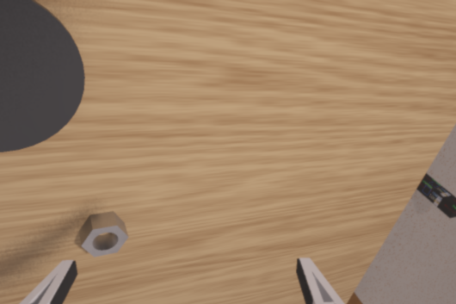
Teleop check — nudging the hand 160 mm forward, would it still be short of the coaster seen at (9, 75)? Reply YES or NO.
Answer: NO.
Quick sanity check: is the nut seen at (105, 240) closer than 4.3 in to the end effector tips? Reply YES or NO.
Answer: NO.
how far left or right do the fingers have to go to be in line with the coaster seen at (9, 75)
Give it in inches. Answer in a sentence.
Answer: The left/right displacement of the coaster seen at (9, 75) relative to the tool tip is 4.3 in left.
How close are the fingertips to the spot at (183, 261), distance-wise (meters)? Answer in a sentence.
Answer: The gap between the jaw tips and the spot at (183, 261) is about 0.278 m.
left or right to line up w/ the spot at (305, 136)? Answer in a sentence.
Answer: In the photo, the spot at (305, 136) is found to the right of the gripper.
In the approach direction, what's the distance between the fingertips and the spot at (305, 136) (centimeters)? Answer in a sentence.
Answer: To be level with the spot at (305, 136), the gripper must still advance 23.0 cm.
